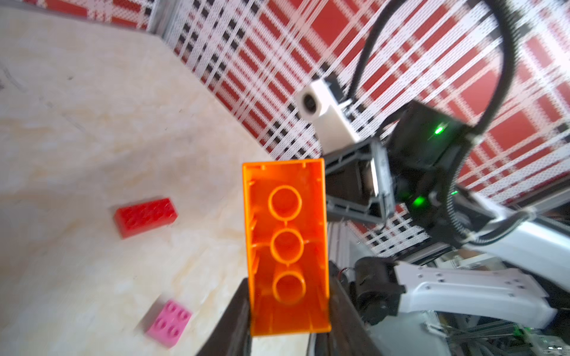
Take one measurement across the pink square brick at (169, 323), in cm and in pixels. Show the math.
Physical size ≈ 3.1 cm
Opposite edges: (158, 316), (182, 332)
Apparent size = √((182 − 158)² + (332 − 316)²) = 29 px
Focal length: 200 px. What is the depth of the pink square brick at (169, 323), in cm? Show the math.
Depth = focal length × physical size / apparent size = 200 × 3.1 / 29 = 21.4 cm
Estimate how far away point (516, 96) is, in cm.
45.6
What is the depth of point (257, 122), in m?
0.63
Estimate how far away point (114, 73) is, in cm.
38.3
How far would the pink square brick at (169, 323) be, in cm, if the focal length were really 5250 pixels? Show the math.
Depth = focal length × physical size / apparent size = 5250 × 3.1 / 29 = 561.2 cm
